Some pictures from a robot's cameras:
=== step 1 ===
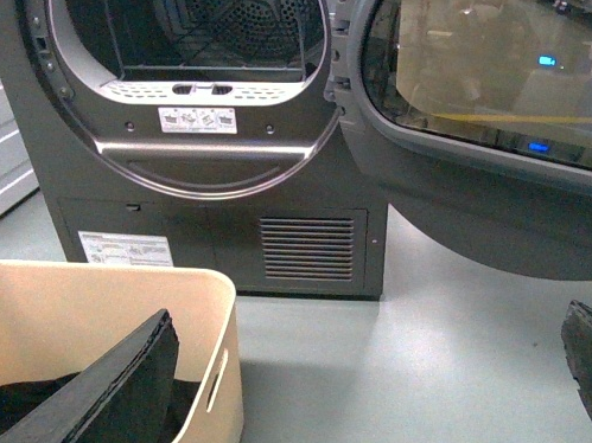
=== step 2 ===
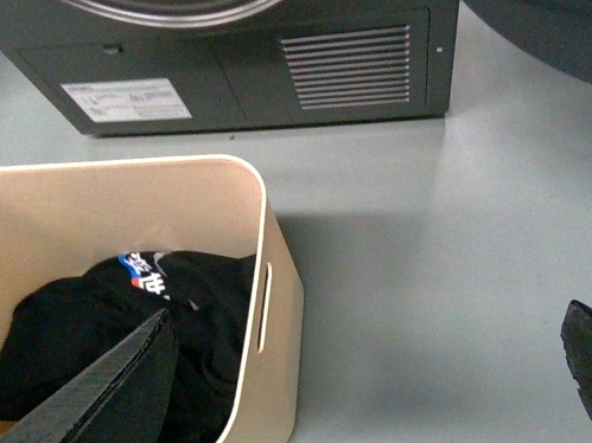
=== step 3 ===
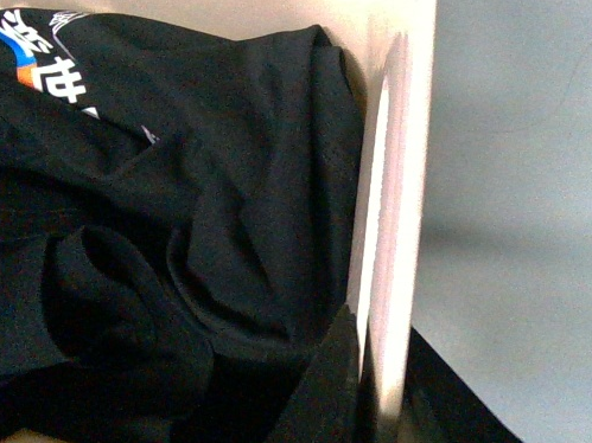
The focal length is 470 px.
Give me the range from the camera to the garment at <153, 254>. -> In camera coordinates, the garment at <153, 254> has a depth of 27.0 centimetres.
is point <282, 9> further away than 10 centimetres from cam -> Yes
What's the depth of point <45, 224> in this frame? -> By my estimate, point <45, 224> is 25.6 centimetres from the camera.
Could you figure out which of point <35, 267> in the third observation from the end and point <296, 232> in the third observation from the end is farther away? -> From the camera's viewpoint, the farther of point <35, 267> in the third observation from the end and point <296, 232> in the third observation from the end is point <296, 232> in the third observation from the end.
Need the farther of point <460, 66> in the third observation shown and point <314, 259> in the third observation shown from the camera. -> Checking point <460, 66> in the third observation shown against point <314, 259> in the third observation shown, the farther from the camera turns out to be point <460, 66> in the third observation shown.
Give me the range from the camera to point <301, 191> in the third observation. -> Along the camera's viewing axis, point <301, 191> in the third observation is 20.8 centimetres out.
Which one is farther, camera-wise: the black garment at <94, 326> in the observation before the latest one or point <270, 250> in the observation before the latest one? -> Of the black garment at <94, 326> in the observation before the latest one and point <270, 250> in the observation before the latest one, the one with the larger depth is the black garment at <94, 326> in the observation before the latest one.
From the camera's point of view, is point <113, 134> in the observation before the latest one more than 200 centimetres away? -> No
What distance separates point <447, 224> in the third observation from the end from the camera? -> In camera coordinates, point <447, 224> in the third observation from the end has a depth of 61.2 centimetres.
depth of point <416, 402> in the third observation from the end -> Seen from the camera, point <416, 402> in the third observation from the end lies at a depth of 68.0 centimetres.
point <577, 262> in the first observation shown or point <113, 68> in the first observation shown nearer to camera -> Point <577, 262> in the first observation shown and point <113, 68> in the first observation shown differ in depth, and the closer of them is point <577, 262> in the first observation shown.
